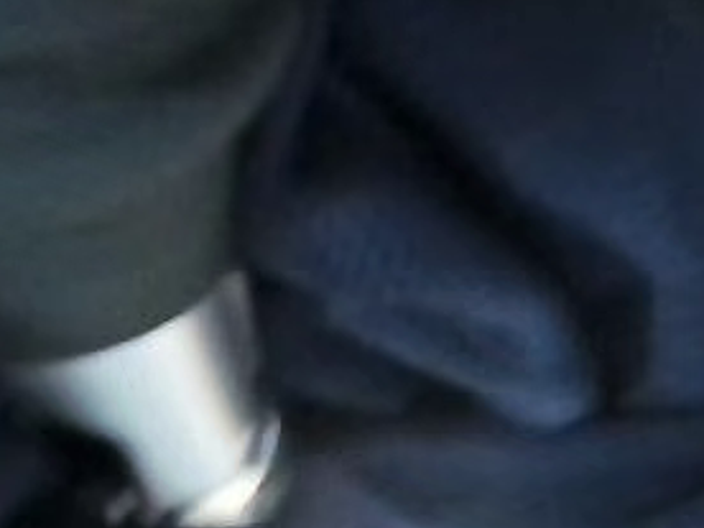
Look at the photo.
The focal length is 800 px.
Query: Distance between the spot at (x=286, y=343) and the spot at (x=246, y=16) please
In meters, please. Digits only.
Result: 0.045
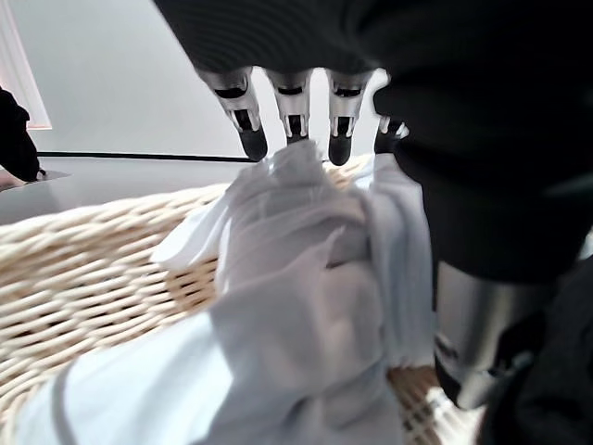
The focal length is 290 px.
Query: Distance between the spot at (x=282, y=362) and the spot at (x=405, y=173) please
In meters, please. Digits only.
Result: 0.066
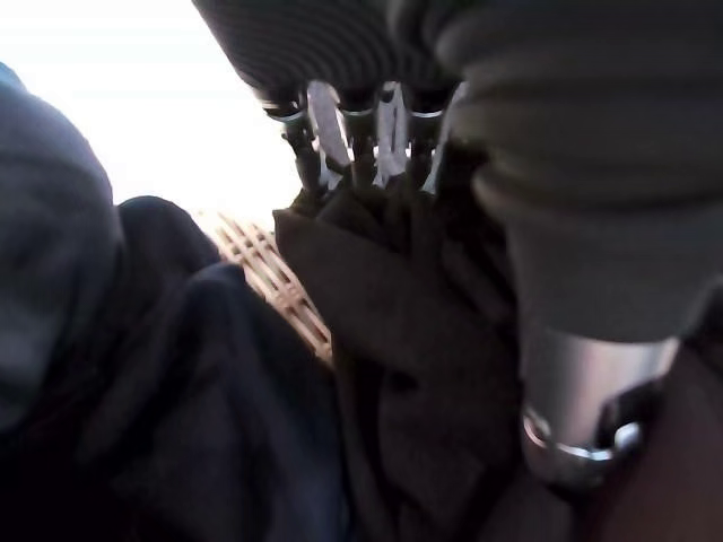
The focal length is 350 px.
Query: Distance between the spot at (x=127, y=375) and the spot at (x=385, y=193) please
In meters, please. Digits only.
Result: 0.117
